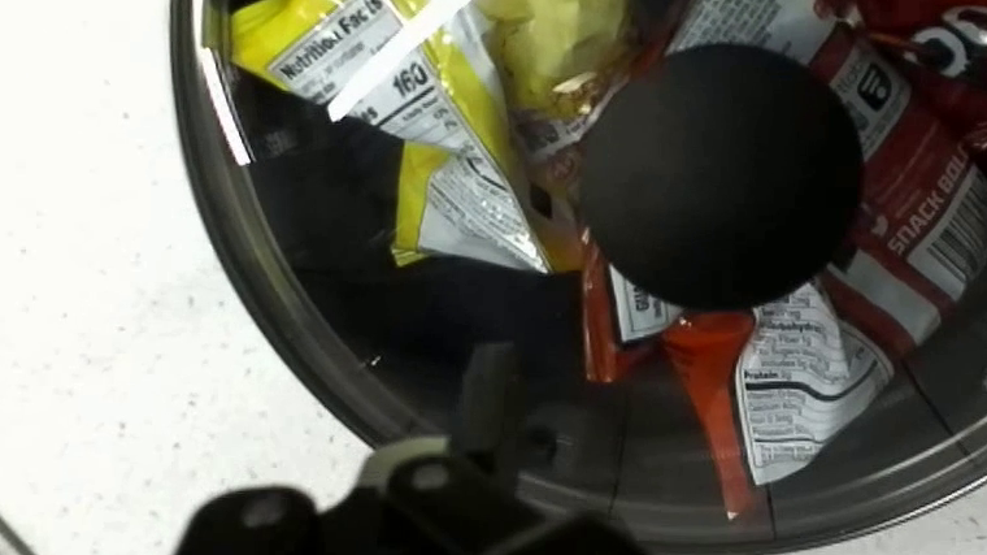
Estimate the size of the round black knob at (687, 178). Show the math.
Actual span: about 5.7 cm
Edge pixels: (582, 178), (861, 178)
Apparent span = 861 - 582 = 279 px
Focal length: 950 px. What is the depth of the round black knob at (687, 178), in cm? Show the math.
Distance from the camera = focal length * actual span / apparent span = 950 * 5.7 / 279 = 19.4 cm
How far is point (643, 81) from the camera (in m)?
0.19
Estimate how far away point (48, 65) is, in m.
0.31
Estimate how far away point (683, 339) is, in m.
0.25
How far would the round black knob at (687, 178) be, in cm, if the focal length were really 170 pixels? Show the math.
Distance from the camera = focal length * actual span / apparent span = 170 * 5.7 / 279 = 3.5 cm
